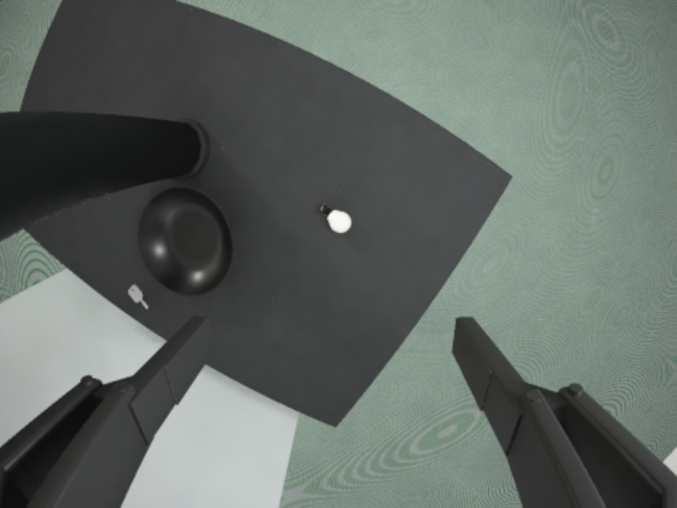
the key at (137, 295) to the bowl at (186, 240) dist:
154 millimeters
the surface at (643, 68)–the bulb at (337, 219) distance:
1935 millimeters
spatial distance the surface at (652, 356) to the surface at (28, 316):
3151 millimeters
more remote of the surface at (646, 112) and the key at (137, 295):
the surface at (646, 112)
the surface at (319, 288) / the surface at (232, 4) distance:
1380 millimeters
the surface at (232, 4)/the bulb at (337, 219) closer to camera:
the bulb at (337, 219)
